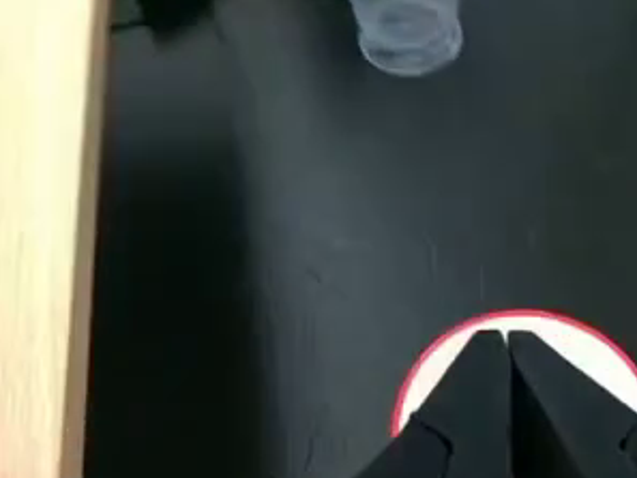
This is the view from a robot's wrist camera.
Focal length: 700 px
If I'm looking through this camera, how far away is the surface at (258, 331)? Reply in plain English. Looking through the camera, the surface at (258, 331) is about 372mm away.
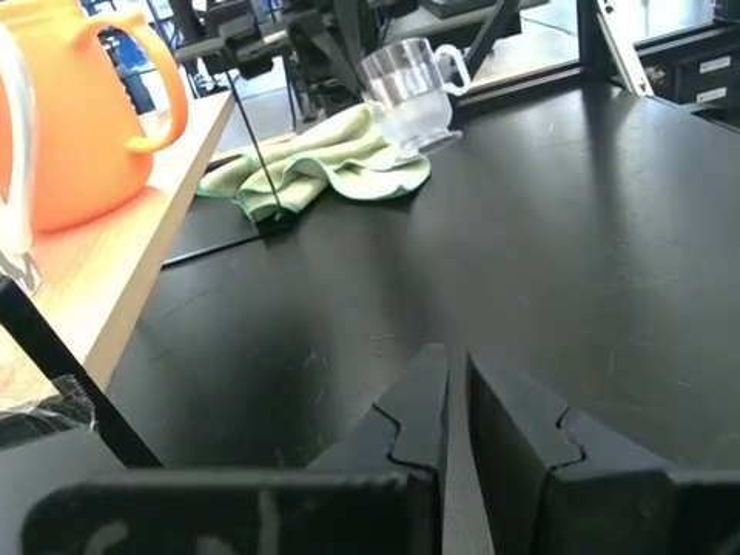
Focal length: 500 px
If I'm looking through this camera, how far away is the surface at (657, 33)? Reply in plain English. Looking through the camera, the surface at (657, 33) is about 719mm away.
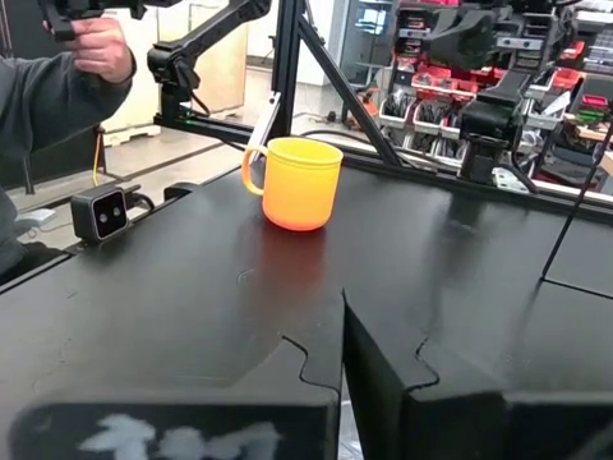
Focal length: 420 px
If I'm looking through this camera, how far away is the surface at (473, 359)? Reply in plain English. Looking through the camera, the surface at (473, 359) is about 329mm away.
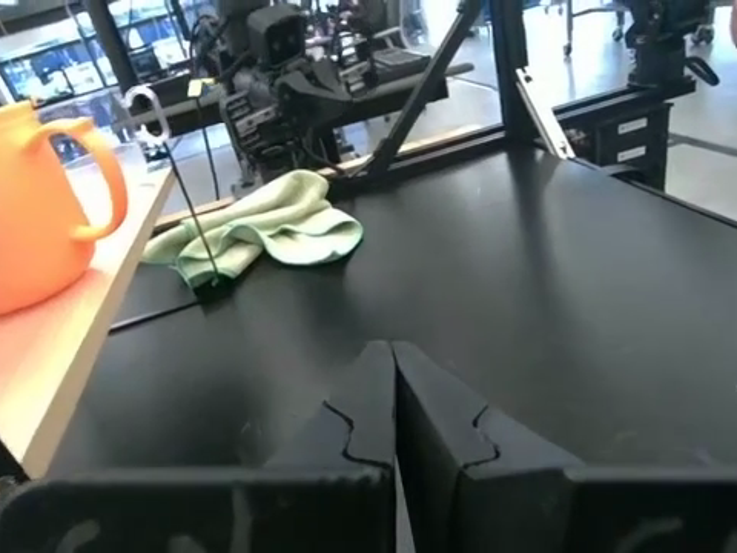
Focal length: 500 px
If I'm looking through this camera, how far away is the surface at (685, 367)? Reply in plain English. Looking through the camera, the surface at (685, 367) is about 311mm away.
